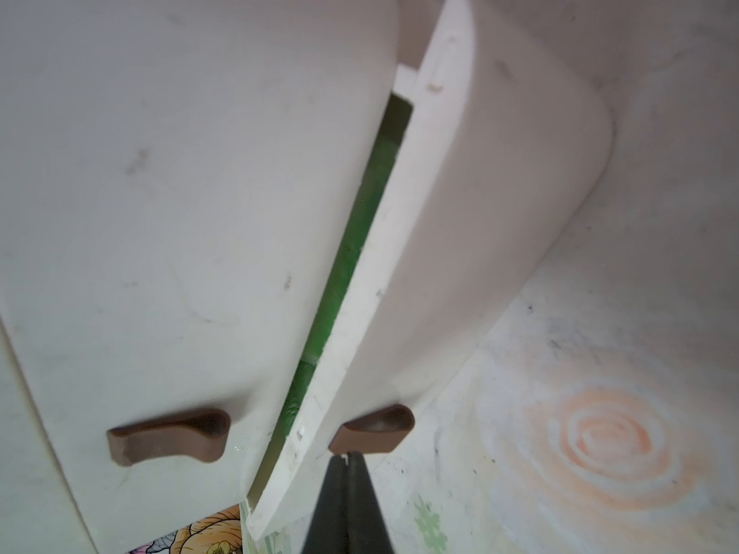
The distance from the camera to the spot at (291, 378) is 12cm.
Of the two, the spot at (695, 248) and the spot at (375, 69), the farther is the spot at (695, 248).
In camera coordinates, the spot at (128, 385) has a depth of 8cm.
